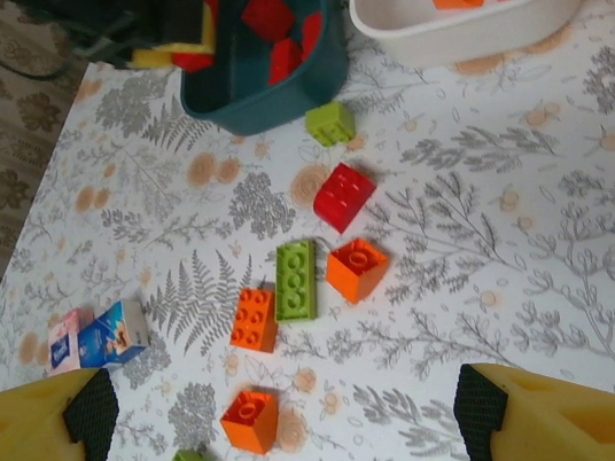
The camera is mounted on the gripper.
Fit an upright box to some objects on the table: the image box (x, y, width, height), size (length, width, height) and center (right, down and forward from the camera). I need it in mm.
green toy brick: [305, 101, 51, 46]; [32, 24, 33]; [23, -88, 382] mm

